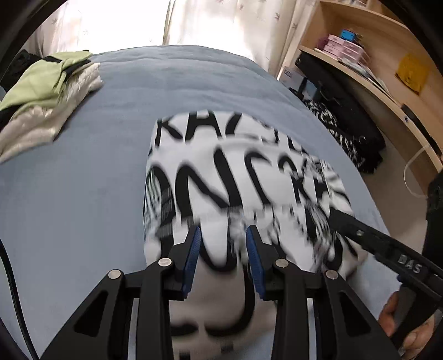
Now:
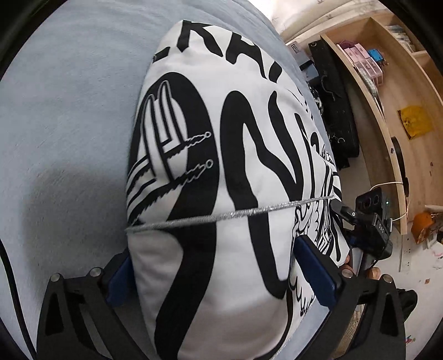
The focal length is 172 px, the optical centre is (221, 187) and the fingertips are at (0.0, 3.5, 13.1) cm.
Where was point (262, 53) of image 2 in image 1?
[218, 116]
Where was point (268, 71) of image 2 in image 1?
[225, 128]
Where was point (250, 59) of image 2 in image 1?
[206, 127]
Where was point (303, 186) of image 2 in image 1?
[242, 203]
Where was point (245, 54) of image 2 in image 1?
[202, 125]
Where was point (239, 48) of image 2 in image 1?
[196, 124]
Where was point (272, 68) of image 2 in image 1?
[230, 122]
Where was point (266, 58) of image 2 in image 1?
[223, 118]
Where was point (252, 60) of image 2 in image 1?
[208, 127]
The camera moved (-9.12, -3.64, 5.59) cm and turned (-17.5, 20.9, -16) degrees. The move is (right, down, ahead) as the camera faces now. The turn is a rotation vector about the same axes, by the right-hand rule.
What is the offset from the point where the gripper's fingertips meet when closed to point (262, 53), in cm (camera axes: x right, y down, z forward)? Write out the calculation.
In image 1: (218, 116)
Lens distortion: too large to triangulate
Depth by eye ≈ 14.1 cm
Right of the camera ≈ 4.5 cm
Down from the camera ≈ -14.8 cm
Offset = (right, down, depth) - fingertips = (4.5, -14.8, 14.1) - (0.0, 3.5, 13.1) = (4.5, -18.3, 1.0) cm
Between the fingers? no
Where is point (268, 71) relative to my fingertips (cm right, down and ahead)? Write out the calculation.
In image 1: (225, 128)
Lens distortion: too large to triangulate
Depth by eye ≈ 13.7 cm
Right of the camera ≈ 4.7 cm
Down from the camera ≈ -11.6 cm
Offset = (right, down, depth) - fingertips = (4.7, -11.6, 13.7) - (0.0, 3.5, 13.1) = (4.7, -15.1, 0.6) cm
Between the fingers? no
